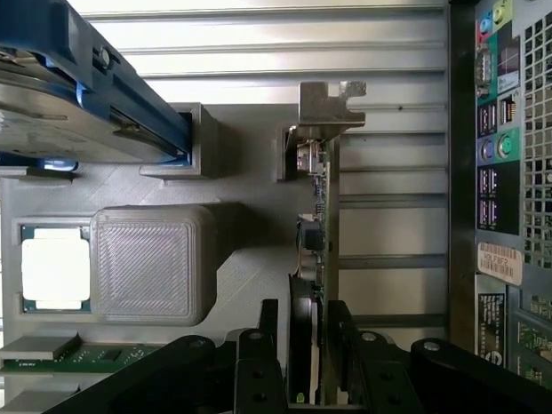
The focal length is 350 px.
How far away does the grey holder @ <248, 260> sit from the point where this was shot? Roughly 0.222 m.
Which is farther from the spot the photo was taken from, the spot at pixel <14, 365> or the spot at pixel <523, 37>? Probably the spot at pixel <14, 365>.
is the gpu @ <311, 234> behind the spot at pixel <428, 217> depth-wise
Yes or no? No.
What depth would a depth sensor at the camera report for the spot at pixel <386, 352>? 0.097 m.
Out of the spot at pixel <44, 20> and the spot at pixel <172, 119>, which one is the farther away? The spot at pixel <172, 119> is farther.
